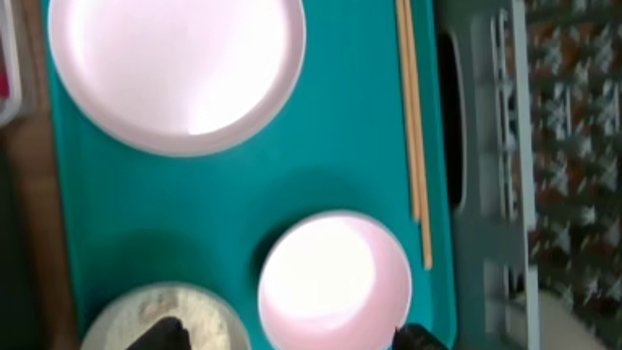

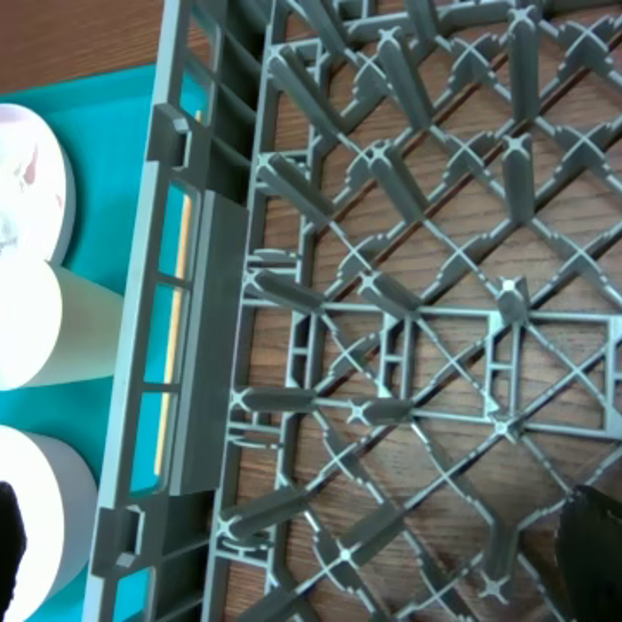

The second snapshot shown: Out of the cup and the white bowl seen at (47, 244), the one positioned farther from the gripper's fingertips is the white bowl.
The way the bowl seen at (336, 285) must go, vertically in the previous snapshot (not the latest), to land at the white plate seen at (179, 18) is up.
